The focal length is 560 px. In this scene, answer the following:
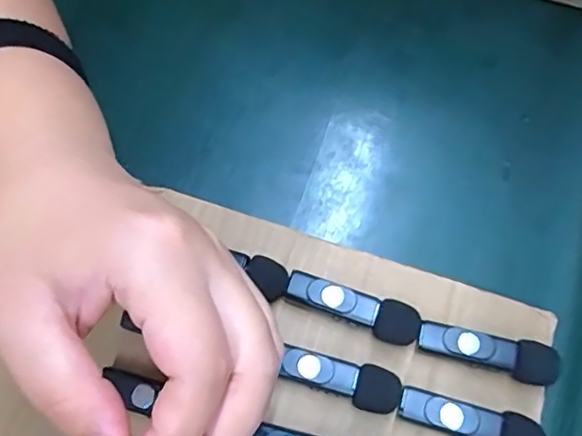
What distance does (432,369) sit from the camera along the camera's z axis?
26.8cm

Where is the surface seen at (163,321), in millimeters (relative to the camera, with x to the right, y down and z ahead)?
(-36, 29, 159)

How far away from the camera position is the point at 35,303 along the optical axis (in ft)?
0.55

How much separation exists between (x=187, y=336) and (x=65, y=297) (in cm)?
4.3

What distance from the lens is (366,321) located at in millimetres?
261

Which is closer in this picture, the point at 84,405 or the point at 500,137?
the point at 84,405

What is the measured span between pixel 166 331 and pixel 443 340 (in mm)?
146

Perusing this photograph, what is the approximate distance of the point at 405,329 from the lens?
262 mm

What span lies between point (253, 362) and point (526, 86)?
0.24 meters

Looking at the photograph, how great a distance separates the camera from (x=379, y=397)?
0.825ft

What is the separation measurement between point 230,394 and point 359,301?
10.3 centimetres

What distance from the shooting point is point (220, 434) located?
17.6 cm

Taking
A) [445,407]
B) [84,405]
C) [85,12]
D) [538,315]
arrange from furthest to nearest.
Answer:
[85,12] > [538,315] > [445,407] > [84,405]

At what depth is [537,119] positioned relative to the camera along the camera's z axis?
0.32 meters

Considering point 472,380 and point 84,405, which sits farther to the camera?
point 472,380

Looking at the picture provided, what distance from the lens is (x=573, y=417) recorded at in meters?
0.27

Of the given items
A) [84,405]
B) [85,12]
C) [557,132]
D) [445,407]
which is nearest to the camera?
[84,405]

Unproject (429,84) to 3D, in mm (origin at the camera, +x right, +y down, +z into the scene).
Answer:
(82, -79, 326)

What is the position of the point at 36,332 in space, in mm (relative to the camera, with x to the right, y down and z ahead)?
(-75, 34, 167)

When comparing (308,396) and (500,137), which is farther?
(500,137)

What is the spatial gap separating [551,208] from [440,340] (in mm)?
104

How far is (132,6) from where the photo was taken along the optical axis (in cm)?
36.0

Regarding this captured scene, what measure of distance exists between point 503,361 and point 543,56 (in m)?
0.19
